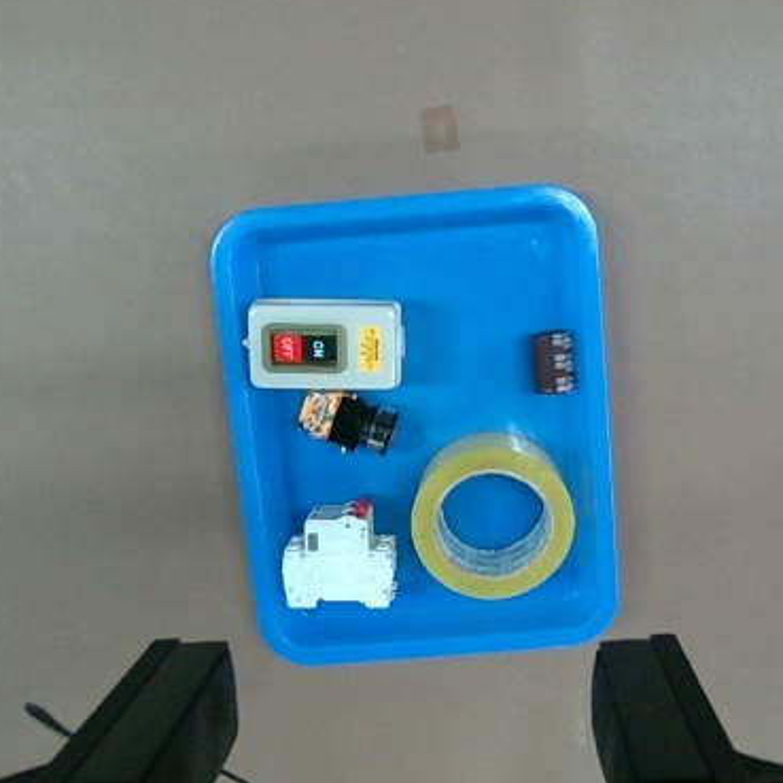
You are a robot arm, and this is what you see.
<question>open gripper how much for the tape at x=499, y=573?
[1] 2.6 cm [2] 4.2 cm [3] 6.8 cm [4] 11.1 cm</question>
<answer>4</answer>
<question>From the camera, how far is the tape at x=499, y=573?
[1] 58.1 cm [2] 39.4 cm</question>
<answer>1</answer>
